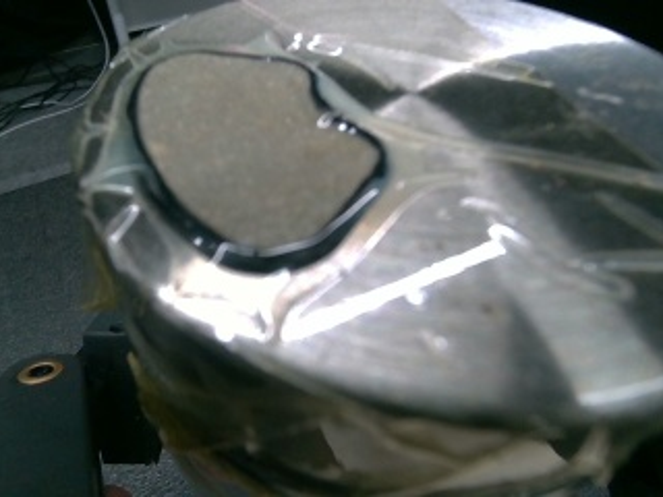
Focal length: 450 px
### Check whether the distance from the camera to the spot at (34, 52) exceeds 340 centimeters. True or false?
false

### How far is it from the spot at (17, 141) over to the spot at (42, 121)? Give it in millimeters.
roughly 137 millimeters

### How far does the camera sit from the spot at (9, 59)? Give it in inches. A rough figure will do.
roughly 68 inches

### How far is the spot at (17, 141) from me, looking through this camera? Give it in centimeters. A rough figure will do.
roughly 156 centimeters

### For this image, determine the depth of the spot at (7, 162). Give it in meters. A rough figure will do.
roughly 1.49 meters

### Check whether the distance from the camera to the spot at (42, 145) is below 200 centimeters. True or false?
true

